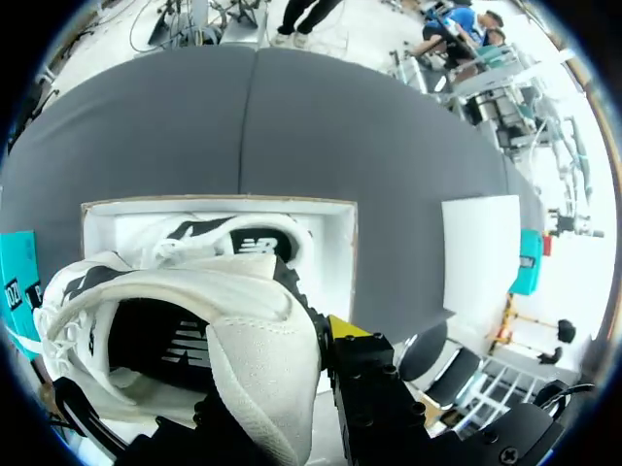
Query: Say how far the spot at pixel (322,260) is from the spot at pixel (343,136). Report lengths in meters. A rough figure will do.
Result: About 0.23 m.
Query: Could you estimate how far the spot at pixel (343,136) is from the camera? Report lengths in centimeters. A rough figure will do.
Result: About 35 cm.
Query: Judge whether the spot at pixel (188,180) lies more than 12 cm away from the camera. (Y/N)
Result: Y.
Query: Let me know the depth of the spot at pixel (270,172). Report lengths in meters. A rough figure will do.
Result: About 0.31 m.
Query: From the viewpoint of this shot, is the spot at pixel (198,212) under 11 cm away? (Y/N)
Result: N.
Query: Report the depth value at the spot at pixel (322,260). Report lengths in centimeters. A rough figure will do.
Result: About 34 cm.
